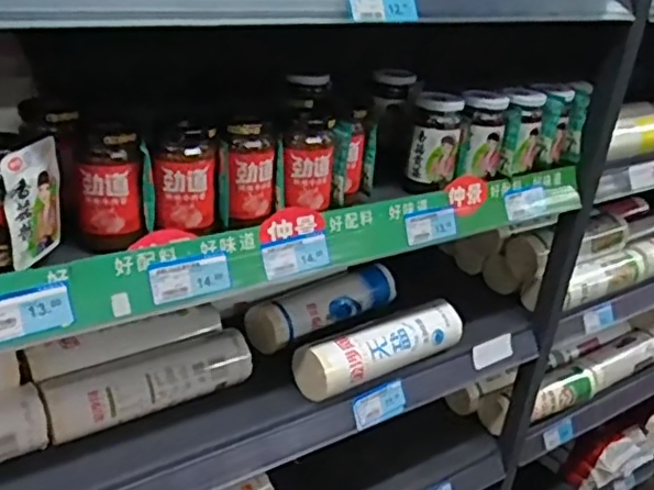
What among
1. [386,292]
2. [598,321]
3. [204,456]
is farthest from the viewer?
[598,321]

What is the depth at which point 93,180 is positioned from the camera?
0.587m

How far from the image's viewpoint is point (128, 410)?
75.7 cm

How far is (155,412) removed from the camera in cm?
78.2

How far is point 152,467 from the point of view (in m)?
0.765

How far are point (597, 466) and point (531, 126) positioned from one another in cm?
97.6

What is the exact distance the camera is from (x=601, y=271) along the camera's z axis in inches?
44.68

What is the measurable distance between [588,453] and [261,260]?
1.154 m

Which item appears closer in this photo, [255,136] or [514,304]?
[255,136]

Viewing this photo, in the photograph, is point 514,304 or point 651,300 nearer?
point 514,304

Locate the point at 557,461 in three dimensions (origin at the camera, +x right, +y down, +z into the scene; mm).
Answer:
(508, 478, 1520)

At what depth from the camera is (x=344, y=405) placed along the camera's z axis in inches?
33.75

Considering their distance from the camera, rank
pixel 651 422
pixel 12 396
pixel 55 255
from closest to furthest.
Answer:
pixel 55 255 < pixel 12 396 < pixel 651 422

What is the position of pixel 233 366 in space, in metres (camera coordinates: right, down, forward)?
(-0.114, 0.147, 0.827)

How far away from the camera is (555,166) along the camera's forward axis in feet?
3.001

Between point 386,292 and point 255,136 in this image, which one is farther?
point 386,292

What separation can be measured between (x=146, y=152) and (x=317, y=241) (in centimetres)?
19.9

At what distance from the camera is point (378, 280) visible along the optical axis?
103.6 cm

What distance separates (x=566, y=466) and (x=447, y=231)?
37.81 inches

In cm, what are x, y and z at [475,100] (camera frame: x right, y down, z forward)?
(17.3, -16.8, 80.1)

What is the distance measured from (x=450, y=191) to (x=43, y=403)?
50.7 cm

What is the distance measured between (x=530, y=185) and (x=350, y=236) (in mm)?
293

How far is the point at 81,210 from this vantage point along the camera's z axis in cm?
61.1
